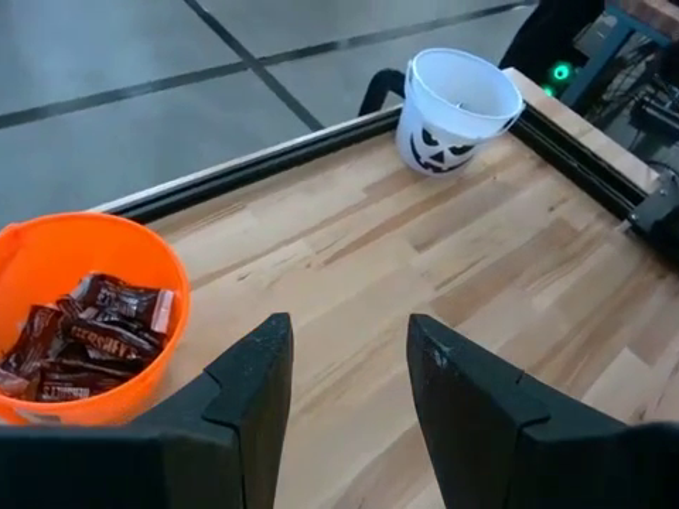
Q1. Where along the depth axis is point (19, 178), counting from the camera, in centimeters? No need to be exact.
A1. Around 149cm

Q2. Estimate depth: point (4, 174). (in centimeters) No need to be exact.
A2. Around 148cm

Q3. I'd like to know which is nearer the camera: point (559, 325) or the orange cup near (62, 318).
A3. The orange cup near (62, 318)

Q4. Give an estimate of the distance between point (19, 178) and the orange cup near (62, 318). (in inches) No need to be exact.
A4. Around 60in

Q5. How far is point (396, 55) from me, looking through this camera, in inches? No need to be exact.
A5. Around 104in

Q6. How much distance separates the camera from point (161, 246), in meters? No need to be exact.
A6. Around 0.33m

